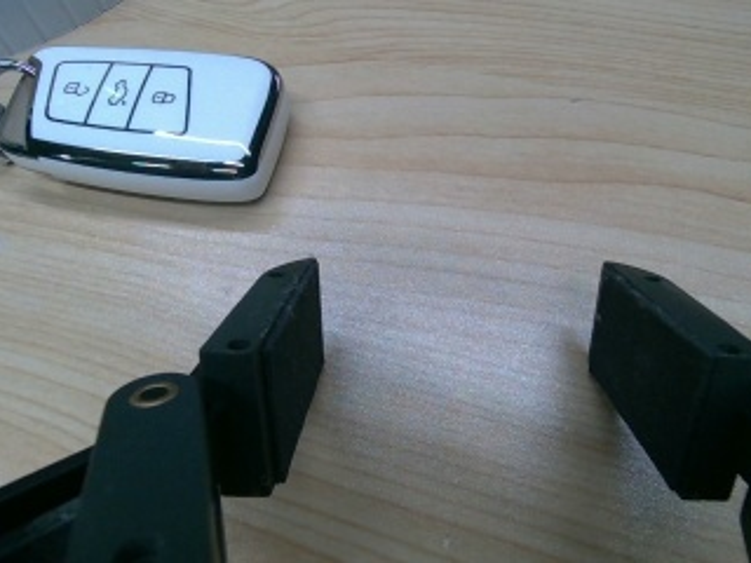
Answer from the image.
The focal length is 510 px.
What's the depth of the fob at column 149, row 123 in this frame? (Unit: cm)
roughly 11.7cm

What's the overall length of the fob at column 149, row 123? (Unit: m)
roughly 0.067m

